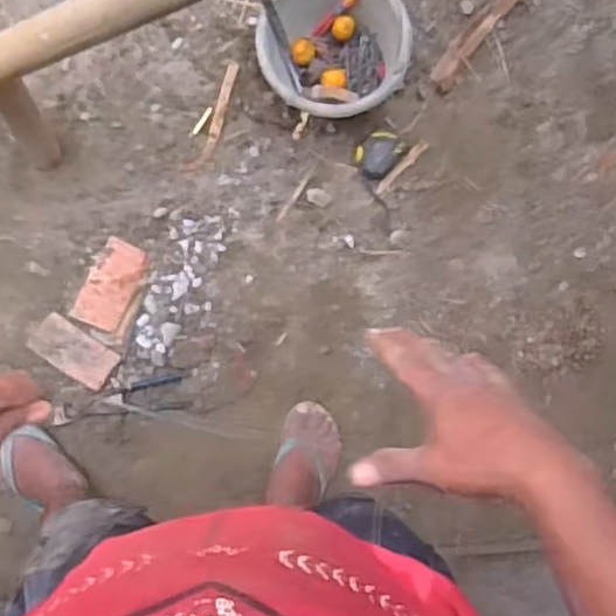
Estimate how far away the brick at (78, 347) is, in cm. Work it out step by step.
Endpoints: (32, 327), (108, 378)
Physical size ~ 15.8 cm
Size in pixels = sqrt((108 - 32)**2 + (378 - 327)**2) = 92 px
Focal length ~ 760 px
Depth = focal length * physical size / size in pixels = 760 * 15.8 / 92 = 130.5 cm
